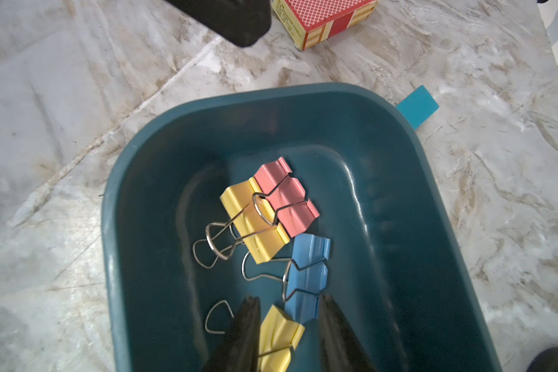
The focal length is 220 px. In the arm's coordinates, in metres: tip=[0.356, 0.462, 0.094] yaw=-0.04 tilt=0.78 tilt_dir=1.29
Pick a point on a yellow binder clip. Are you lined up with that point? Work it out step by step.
Yellow binder clip: at (279, 333)
Spot straight below the gripper: (269, 283)
Error right in the image ≈ 0.005 m
Error up in the image ≈ -0.026 m
Image right, in the arm's axes = (cos(yaw), sin(yaw)) = (cos(-0.04), sin(-0.04)) = (0.999, -0.040)
Image up, in the arm's axes = (-sin(yaw), cos(yaw)) = (0.040, 0.999)
Move = error right × image right + error up × image up = 0.005 × (0.999, -0.040) + (-0.026) × (0.040, 0.999) = (0.004, -0.026) m
Target = tip + move = (0.356, 0.462) + (0.004, -0.026) = (0.360, 0.436) m
Length of the move = √(0.004² + (-0.026)²) = 0.026 m
Lined up (within 0.02 m)? 0.026 ≥ 0.02, so no
